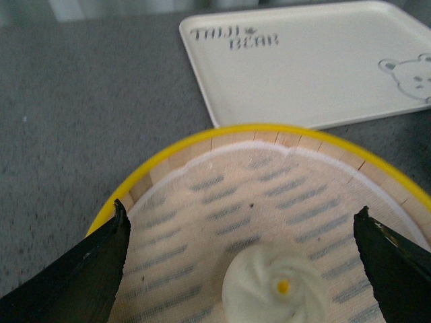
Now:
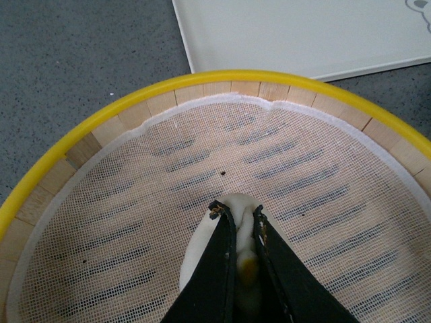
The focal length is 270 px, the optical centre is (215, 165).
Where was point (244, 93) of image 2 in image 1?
[264, 141]
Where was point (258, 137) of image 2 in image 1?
[277, 175]
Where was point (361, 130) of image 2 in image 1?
[358, 170]
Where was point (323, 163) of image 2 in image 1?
[331, 197]
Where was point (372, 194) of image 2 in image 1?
hidden
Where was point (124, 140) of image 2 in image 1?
[171, 178]
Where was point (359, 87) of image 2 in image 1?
[349, 133]
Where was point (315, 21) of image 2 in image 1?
[309, 78]
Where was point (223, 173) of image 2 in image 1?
[252, 204]
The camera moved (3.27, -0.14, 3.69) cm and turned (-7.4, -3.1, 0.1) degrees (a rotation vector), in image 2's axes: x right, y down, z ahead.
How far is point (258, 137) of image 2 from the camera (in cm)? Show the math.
Same point in image 1: (277, 175)
Lens distortion: small
Corrected for the turn = (277, 175) rotated by (7.4, 3.1, -0.1) degrees = (293, 140)
Shift in x = 293 − 258 = 35 px
Pixels from centre = 293 − 215 = 78 px
Depth = (focal length × move right − pixels from centre × move ahead) ÷ shift = (270 × 3.27 − 78 × 3.69) ÷ 35 = (882.9 − 287.82) ÷ 35 = 595.08 ÷ 35 = 17.0 cm
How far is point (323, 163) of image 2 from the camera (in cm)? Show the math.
Same point in image 1: (331, 197)
Lens distortion: small
Corrected for the turn = (331, 197) rotated by (7.4, 3.1, -0.1) degrees = (348, 162)
Shift in x = 348 − 323 = 25 px
Pixels from centre = 348 − 215 = 133 px
Depth = (focal length × move right − pixels from centre × move ahead) ÷ shift = (270 × 3.27 − 133 × 3.69) ÷ 25 = (882.9 − 490.77) ÷ 25 = 392.13 ÷ 25 = 15.7 cm
